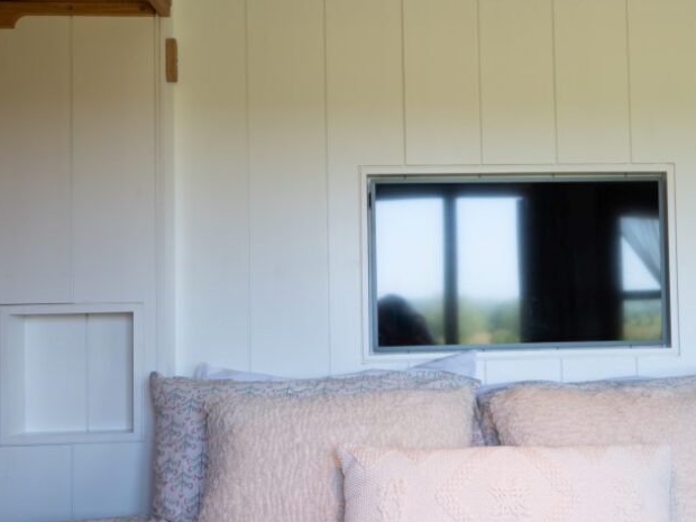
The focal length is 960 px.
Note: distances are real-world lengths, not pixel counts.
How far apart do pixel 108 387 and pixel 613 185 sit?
1.34 m

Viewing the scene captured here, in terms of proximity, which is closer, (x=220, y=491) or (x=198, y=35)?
(x=220, y=491)

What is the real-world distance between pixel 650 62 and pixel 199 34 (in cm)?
114

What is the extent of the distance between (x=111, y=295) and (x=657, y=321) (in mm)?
1328

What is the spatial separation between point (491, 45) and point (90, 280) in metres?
1.13

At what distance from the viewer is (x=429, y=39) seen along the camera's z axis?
2433mm

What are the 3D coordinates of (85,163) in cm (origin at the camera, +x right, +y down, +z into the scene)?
(-60, -23, 235)

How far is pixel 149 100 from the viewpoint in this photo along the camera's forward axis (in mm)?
2359

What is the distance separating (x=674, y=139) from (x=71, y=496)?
171 centimetres

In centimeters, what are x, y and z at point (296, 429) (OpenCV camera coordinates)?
(-9, 33, 189)

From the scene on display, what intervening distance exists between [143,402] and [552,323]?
1003 millimetres

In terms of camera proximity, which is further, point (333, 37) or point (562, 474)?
point (333, 37)

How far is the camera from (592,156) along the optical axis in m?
2.38

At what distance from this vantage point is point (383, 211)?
7.93ft

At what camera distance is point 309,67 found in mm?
2440

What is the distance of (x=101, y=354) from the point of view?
239 centimetres

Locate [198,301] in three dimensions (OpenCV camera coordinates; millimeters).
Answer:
(-356, 100, 2411)

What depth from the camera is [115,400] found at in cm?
238

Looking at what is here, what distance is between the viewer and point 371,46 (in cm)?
244

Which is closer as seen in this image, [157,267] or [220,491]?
[220,491]

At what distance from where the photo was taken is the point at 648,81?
2.40 m
